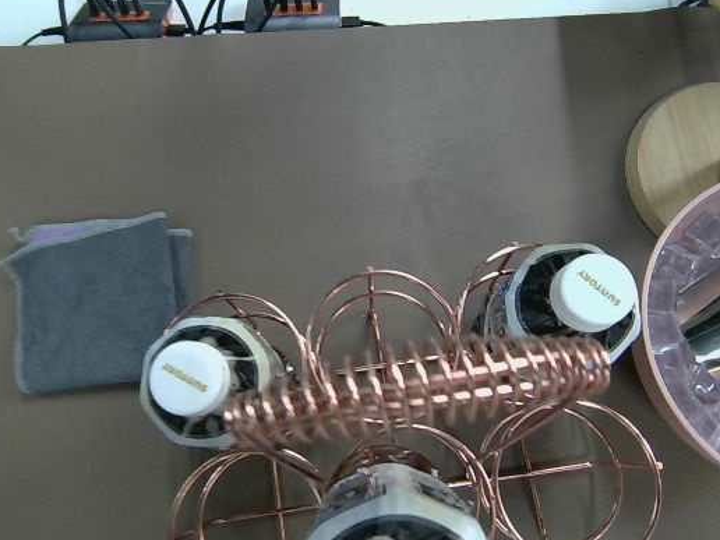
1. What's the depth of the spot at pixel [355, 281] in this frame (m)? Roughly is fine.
0.48
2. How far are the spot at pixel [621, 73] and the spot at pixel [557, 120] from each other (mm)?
67
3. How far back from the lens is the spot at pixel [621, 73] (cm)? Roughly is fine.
52
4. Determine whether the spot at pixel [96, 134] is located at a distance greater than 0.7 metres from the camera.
no
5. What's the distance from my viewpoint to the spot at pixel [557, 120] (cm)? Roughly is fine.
51
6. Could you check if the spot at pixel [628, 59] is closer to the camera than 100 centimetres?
yes
